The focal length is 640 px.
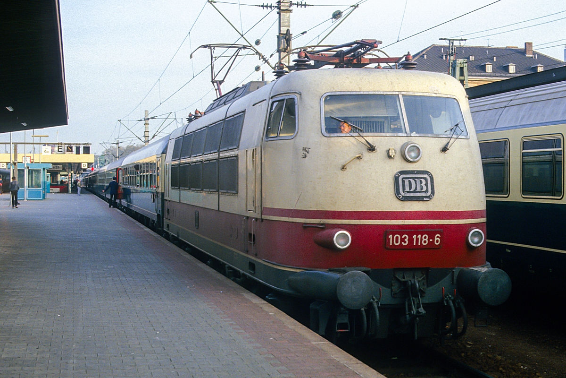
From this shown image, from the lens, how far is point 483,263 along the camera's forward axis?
7.38 metres

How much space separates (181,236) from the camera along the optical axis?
1377cm

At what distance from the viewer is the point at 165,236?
1748 centimetres

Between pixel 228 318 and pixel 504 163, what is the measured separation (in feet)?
16.8

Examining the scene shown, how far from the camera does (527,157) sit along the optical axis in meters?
9.26

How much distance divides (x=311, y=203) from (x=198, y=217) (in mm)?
5190

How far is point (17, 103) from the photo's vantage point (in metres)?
19.3

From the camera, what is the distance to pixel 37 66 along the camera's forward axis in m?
14.5

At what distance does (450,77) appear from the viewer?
7.70 metres

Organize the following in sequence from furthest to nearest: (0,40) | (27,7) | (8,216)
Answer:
(8,216) → (0,40) → (27,7)

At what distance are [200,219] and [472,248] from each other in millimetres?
5756

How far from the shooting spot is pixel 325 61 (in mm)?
8922

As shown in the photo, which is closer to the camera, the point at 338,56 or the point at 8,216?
the point at 338,56

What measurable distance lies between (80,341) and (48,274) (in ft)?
15.5

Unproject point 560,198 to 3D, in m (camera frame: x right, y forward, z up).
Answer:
(3.71, 8.52, -0.13)

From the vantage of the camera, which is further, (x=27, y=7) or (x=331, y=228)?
(x=27, y=7)

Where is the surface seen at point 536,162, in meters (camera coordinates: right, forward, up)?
(3.60, 9.03, 0.37)

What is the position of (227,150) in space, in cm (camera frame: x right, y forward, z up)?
(-84, 962, 58)

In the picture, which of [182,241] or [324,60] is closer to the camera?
[324,60]

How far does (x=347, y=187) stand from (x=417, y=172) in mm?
800

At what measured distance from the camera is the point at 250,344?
6027mm

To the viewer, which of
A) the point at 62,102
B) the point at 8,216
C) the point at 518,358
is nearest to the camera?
the point at 518,358

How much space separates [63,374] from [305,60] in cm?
503
